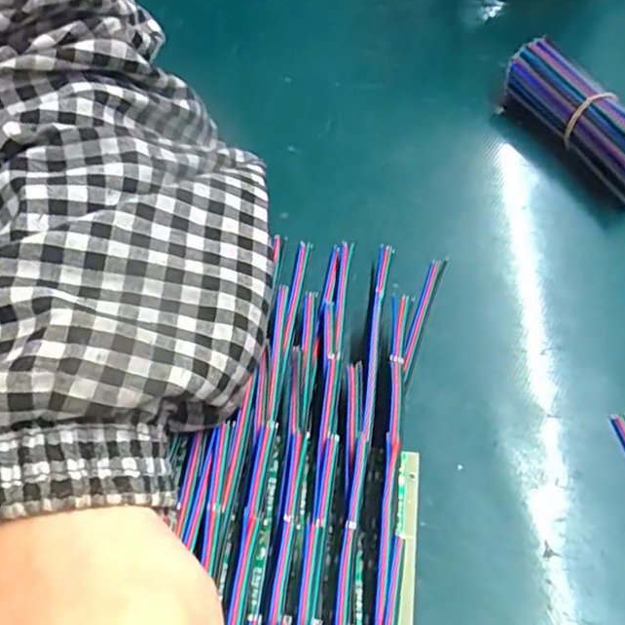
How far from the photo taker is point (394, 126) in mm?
343

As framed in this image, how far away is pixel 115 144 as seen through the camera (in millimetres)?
233

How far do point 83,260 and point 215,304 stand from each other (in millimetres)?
45

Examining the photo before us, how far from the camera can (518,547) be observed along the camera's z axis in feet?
0.721

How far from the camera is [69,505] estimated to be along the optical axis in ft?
0.558

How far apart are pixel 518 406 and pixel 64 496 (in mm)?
173

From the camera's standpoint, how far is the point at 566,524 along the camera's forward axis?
223 mm

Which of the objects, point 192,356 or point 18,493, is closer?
point 18,493

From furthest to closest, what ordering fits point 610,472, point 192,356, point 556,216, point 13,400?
point 556,216, point 610,472, point 192,356, point 13,400

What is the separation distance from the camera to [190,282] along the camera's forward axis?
21.2 cm

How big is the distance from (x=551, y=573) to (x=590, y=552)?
0.017 metres

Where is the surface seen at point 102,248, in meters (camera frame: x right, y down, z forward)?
(-0.069, -0.021, 0.204)

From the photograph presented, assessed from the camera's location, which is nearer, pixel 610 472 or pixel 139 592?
pixel 139 592

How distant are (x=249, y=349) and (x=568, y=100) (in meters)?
0.216

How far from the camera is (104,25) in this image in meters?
0.244

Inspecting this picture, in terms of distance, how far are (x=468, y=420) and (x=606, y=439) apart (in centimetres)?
5.4

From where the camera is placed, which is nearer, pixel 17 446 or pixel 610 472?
pixel 17 446

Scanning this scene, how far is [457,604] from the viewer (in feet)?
0.688

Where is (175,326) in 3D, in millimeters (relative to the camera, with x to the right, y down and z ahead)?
(-45, 5, 203)

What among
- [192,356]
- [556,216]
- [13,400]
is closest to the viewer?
[13,400]

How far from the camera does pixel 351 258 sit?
0.952 feet

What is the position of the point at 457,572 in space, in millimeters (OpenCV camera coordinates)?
(52, 93, 216)

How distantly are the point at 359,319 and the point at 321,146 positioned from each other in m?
0.110
